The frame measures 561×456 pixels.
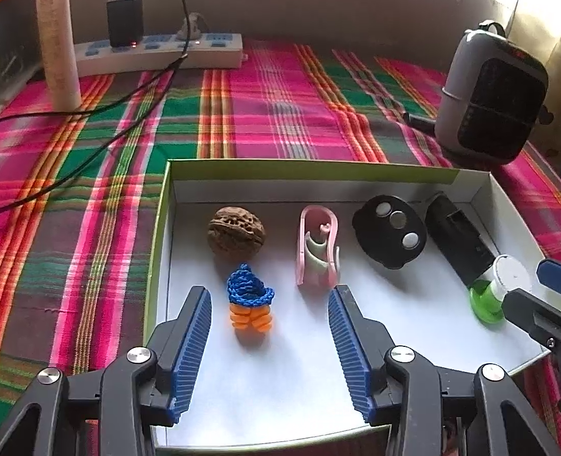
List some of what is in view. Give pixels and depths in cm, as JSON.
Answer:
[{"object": "white tube", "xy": [57, 40], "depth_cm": 19.7}, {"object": "black round remote", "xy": [390, 230], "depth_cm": 17.9}, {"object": "pink clip", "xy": [318, 247], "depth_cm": 17.2}, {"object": "walnut", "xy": [236, 232], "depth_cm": 15.8}, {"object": "black oblong case", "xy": [459, 237], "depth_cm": 18.5}]

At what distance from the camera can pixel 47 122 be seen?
238mm

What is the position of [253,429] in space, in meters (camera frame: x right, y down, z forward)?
(-0.011, 0.089, 0.119)

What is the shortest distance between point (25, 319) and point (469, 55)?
15.18 inches

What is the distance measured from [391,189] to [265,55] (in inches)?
11.57

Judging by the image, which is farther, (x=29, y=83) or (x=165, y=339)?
(x=29, y=83)

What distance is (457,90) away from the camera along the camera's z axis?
0.794 ft

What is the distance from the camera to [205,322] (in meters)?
0.109

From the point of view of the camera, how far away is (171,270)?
0.536 ft

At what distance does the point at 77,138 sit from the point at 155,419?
25.2 cm

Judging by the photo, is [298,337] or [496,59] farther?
[496,59]

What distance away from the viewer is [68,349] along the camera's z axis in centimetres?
12.5

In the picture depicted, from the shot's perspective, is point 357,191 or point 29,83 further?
point 29,83

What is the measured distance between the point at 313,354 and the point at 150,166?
168 mm

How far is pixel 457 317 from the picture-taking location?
0.551 feet

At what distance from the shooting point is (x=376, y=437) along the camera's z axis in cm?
12.1

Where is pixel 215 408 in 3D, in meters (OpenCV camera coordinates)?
(-0.028, 0.081, 0.122)

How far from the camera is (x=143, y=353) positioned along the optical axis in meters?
0.077
